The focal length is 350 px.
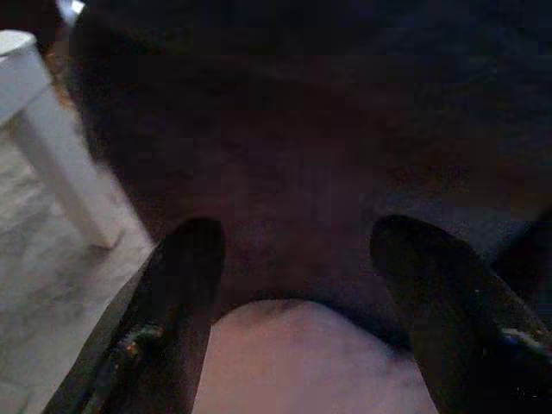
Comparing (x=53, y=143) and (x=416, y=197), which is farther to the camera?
(x=53, y=143)

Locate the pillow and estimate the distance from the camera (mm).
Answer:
[302,362], 217 mm

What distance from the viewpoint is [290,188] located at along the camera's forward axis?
0.16 m

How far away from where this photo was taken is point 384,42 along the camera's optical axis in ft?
0.24

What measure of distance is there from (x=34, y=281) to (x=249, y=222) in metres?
0.59

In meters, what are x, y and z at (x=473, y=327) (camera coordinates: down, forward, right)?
(0.021, 0.060, 0.034)

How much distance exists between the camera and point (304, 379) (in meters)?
0.21

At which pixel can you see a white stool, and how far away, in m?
(44, 146), 0.438 m

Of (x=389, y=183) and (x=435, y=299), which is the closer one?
(x=435, y=299)

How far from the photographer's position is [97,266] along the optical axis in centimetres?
62.4

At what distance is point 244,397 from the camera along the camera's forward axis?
0.716ft

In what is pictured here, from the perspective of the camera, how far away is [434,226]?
8.9 centimetres

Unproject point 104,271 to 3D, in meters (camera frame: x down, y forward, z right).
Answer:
(0.115, 0.620, -0.308)

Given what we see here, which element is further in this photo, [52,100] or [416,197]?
[52,100]

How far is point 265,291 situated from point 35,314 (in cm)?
50.9

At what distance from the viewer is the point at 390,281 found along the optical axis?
98 mm

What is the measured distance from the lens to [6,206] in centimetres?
69.9

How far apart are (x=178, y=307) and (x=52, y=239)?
72.0 cm
